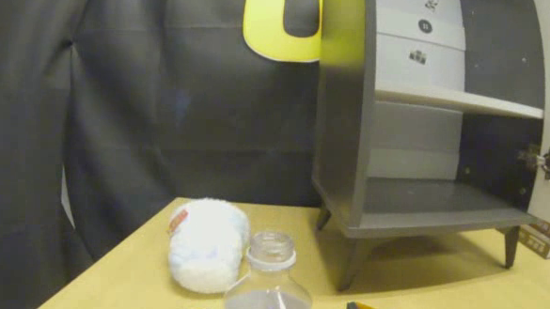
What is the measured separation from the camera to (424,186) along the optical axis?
0.589 metres

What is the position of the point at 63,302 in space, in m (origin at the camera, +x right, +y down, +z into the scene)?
(-0.302, 0.235, 0.295)

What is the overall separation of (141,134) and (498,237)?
1016 mm

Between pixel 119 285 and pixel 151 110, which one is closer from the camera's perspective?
pixel 119 285

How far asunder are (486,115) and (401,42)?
0.920 feet

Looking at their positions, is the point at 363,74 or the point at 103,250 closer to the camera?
the point at 363,74

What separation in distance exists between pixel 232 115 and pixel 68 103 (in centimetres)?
49.4

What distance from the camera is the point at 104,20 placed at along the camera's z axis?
72.2 centimetres

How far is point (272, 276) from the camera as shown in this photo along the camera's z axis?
164mm

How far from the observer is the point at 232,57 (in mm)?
778

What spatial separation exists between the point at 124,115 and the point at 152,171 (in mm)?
203

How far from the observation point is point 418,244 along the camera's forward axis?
1.880ft

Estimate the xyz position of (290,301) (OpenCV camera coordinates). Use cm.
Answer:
(0.9, 10.2, 16.4)

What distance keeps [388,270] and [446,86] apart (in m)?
0.522

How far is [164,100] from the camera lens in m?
0.783

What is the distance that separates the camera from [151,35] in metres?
0.755

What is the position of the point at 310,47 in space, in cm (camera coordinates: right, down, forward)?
(9.7, -33.6, 77.6)

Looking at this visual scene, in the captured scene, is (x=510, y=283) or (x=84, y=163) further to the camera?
(x=84, y=163)

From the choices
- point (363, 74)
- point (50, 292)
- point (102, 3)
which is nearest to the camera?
point (363, 74)

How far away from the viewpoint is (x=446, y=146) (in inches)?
25.95

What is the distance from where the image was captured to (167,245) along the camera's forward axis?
519 mm

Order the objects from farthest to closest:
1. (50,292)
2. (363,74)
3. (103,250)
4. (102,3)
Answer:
(103,250) > (102,3) > (50,292) > (363,74)

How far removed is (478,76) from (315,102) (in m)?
0.443
